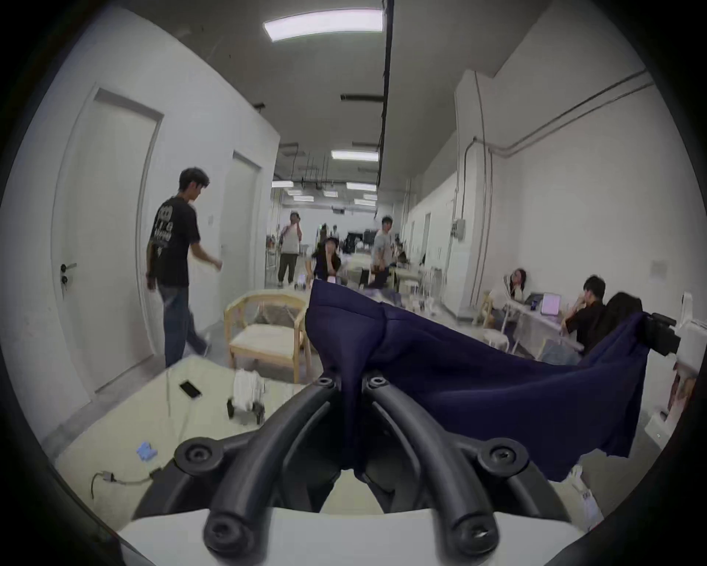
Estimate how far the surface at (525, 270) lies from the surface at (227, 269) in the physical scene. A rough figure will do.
4.26 meters
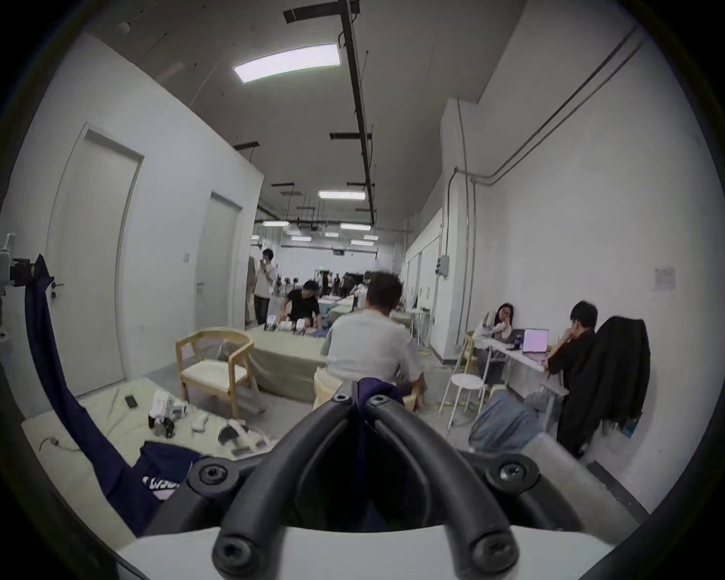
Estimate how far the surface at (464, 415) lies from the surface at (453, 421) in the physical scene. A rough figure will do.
0.19 meters
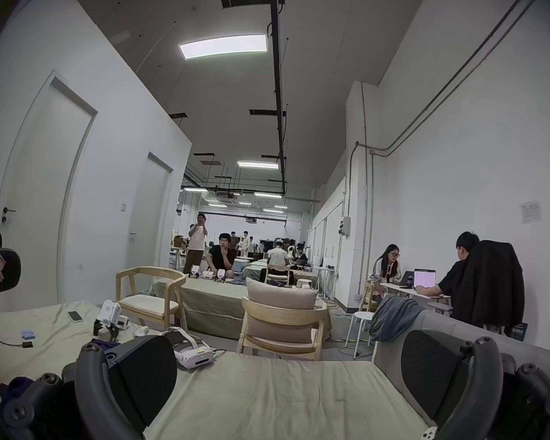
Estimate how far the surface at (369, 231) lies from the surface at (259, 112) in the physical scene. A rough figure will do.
5.06 meters
